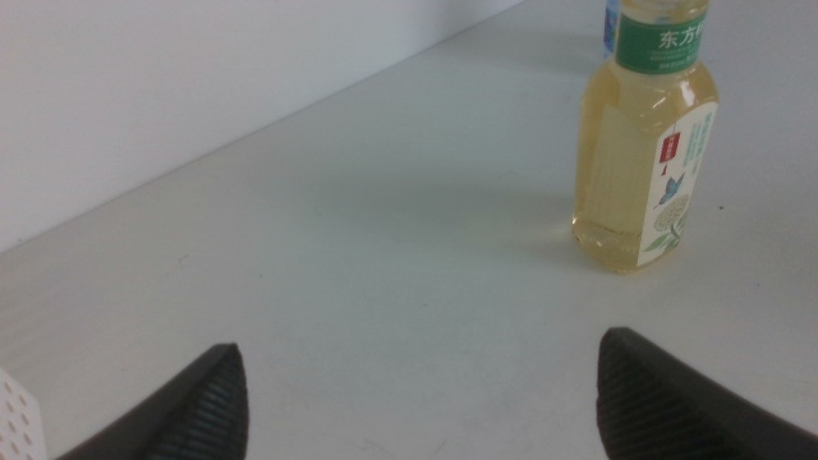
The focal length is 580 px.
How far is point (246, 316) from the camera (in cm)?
41.9
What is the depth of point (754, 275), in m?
0.371
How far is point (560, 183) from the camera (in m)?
0.456
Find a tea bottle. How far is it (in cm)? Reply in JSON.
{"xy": [644, 146], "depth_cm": 30.0}
